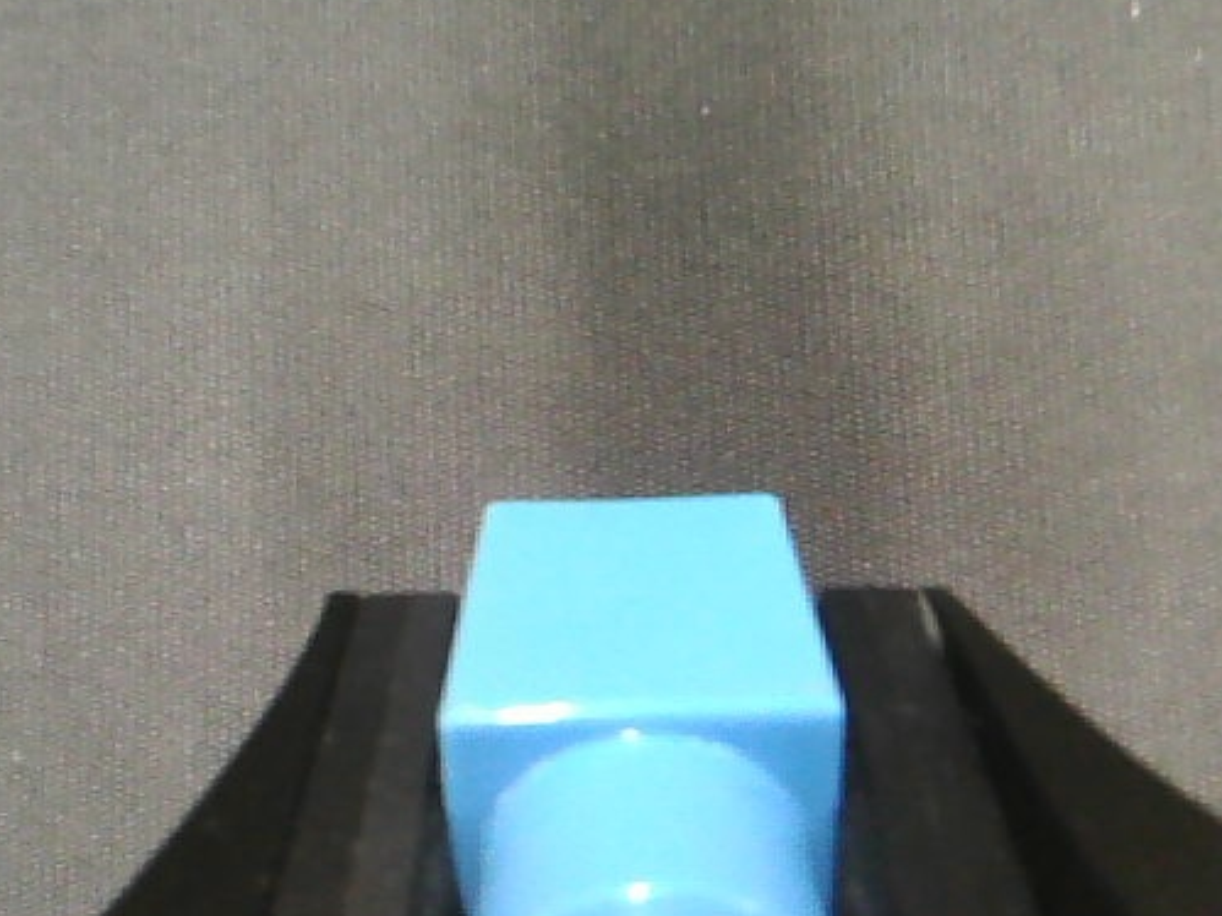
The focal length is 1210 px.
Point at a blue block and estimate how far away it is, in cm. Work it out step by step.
Position in the image: (642, 713)
Edge pixels: (442, 738), (841, 738)
Span in the image = 841 − 442 = 399 px
Real span ≈ 2.6 cm
Depth = focal length × real span ÷ span in the image = 1210 × 2.6 ÷ 399 = 7.9 cm
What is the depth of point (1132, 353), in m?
0.240
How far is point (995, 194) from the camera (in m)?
0.243
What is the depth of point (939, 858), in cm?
7.7
